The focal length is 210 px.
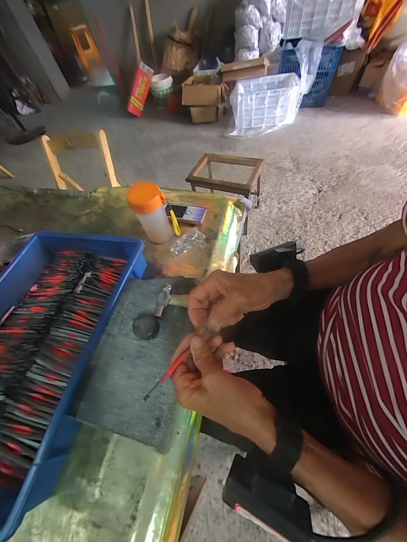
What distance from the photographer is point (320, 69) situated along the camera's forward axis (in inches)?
67.01

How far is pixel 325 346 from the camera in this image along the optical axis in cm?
30.6

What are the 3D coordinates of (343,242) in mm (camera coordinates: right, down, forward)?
(742, -151, 1085)

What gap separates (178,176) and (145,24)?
5.005ft

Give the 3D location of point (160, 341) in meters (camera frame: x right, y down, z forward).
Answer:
(-0.069, 0.113, 0.325)

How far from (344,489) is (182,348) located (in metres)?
0.183

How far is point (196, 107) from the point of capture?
6.269 ft

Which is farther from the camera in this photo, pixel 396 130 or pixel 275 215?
pixel 396 130

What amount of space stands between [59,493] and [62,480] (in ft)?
0.042

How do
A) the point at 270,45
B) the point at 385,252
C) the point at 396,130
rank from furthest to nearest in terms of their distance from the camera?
the point at 270,45 > the point at 396,130 > the point at 385,252

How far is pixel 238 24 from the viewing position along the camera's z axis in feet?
5.659

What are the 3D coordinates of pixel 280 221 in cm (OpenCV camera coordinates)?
(45.6, -29.2, 121.9)

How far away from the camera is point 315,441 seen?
204 millimetres

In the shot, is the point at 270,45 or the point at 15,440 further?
the point at 270,45

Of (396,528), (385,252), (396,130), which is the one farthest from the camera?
(396,130)

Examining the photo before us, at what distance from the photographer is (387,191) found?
1206mm

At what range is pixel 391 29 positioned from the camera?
1.562m

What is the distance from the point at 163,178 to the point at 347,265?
162.2 centimetres

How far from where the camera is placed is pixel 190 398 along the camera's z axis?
20.5 cm

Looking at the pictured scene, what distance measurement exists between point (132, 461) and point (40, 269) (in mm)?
440

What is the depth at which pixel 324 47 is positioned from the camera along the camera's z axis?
1635 mm

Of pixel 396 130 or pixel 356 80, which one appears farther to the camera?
pixel 356 80

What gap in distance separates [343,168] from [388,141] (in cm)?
42.9
